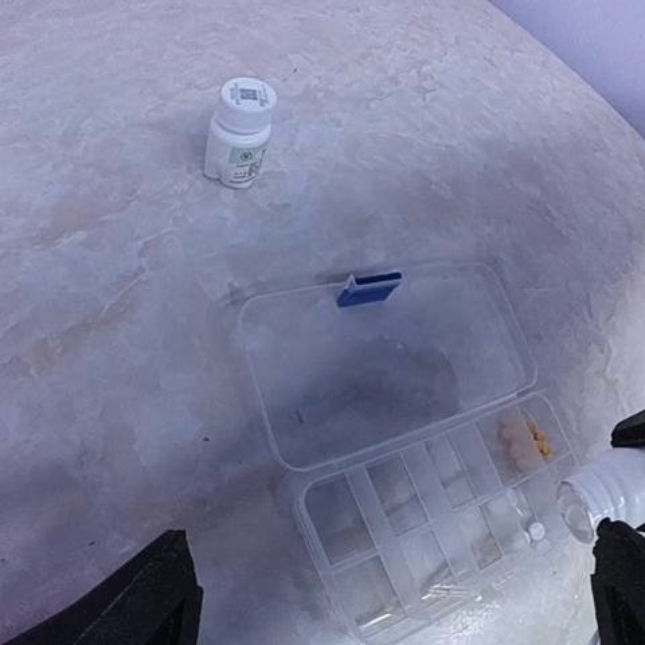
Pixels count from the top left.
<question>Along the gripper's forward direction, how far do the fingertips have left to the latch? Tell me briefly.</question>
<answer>Still 132 mm.</answer>
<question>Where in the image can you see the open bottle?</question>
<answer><618, 491></answer>
